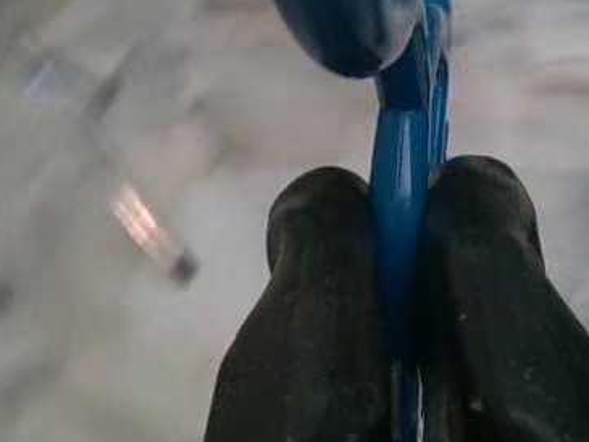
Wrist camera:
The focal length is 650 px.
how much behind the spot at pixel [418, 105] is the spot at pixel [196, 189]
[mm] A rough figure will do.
906
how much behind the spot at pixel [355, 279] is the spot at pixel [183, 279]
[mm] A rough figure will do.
847
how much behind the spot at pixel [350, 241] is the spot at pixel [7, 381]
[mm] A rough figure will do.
857
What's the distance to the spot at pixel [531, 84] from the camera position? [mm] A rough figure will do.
902
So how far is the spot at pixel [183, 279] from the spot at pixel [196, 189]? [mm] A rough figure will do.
149
